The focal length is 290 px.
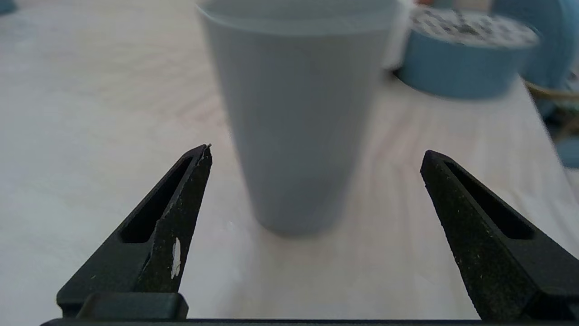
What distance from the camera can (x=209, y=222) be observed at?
17.1 cm

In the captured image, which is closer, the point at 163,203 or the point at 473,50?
the point at 163,203

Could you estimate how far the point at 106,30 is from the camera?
0.458 meters

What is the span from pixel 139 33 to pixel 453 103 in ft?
1.449

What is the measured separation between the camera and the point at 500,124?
24.6cm

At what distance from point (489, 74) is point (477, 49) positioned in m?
0.025

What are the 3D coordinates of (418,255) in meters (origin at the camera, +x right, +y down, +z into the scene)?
(0.067, 0.046, 0.150)

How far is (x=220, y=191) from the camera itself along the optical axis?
0.190 meters

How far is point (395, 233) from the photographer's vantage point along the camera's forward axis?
161 millimetres

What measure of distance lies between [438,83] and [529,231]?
227 millimetres

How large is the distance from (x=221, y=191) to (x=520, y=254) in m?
0.156

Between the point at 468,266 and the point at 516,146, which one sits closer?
the point at 468,266

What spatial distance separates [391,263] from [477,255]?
0.226 feet

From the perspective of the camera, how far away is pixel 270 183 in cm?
13.8

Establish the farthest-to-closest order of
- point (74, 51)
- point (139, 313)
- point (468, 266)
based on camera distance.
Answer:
point (74, 51)
point (468, 266)
point (139, 313)

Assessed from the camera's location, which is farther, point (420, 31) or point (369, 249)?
point (420, 31)

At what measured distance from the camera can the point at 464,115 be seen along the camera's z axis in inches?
10.06

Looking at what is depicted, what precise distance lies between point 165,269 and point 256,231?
3.38 inches

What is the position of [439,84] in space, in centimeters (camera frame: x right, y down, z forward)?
(14.0, -7.6, 26.9)

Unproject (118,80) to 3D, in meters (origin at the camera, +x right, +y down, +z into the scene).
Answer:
(-0.183, -0.092, 0.315)

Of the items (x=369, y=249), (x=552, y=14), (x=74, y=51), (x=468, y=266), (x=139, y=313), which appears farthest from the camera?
(x=552, y=14)

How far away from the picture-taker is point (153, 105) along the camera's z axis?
0.272m

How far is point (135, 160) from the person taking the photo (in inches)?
8.28
